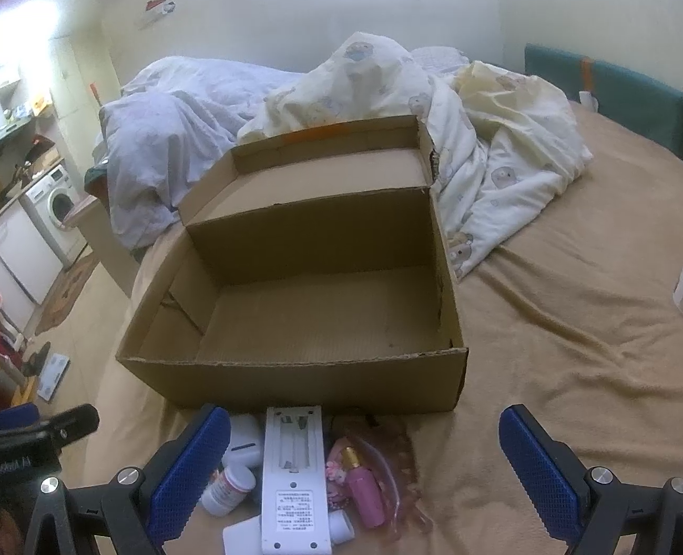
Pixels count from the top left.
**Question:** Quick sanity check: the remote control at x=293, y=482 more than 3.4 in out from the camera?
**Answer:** Yes

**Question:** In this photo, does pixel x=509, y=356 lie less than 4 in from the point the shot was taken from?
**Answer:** No

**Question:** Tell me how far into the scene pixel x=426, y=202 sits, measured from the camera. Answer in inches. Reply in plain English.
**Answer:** Relative to the camera, pixel x=426, y=202 sits at a depth of 12.1 in.

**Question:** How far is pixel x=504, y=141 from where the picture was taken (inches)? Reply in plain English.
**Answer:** From where the picture was taken, pixel x=504, y=141 is about 17.2 in away.

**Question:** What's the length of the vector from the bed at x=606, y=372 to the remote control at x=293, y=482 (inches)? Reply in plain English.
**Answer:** As the crow flies, the bed at x=606, y=372 to the remote control at x=293, y=482 is 11.0 in.

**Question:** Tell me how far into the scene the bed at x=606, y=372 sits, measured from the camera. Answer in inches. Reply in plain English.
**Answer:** The distance from the camera to the bed at x=606, y=372 is 8.2 in.

